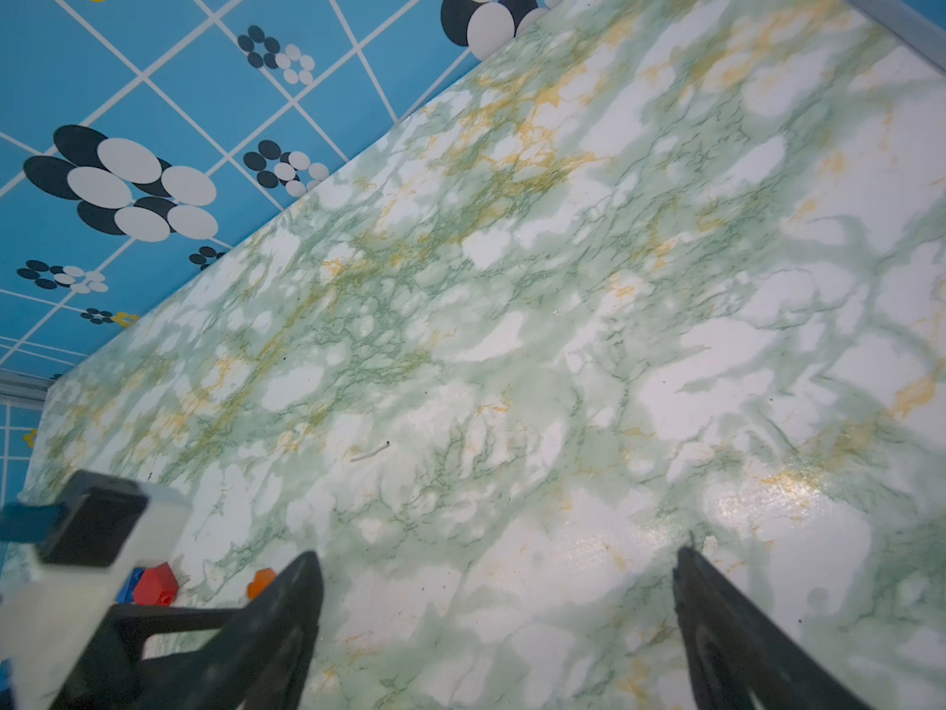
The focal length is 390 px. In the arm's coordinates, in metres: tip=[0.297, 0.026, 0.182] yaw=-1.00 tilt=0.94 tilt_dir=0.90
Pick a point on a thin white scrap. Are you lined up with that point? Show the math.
Thin white scrap: pixel (369, 454)
Going straight down, the gripper lands at: (610, 550)
Error right in the picture: about -0.187 m
Error up in the picture: about 0.063 m
Picture right, in the arm's axes = (cos(yaw), sin(yaw)) = (cos(-1.00), sin(-1.00)) = (0.540, -0.841)
Picture up, in the arm's axes = (-sin(yaw), cos(yaw)) = (0.841, 0.540)
Move = error right * picture right + error up * picture up = -0.187 * (0.540, -0.841) + 0.063 * (0.841, 0.540) = (-0.048, 0.191) m
New position = tip + move = (0.297, 0.026) + (-0.048, 0.191) = (0.249, 0.217) m
Length of the move = sqrt((-0.048)^2 + 0.191^2) = 0.197 m
Lined up (within 0.02 m)? 0.197 >= 0.02, so no
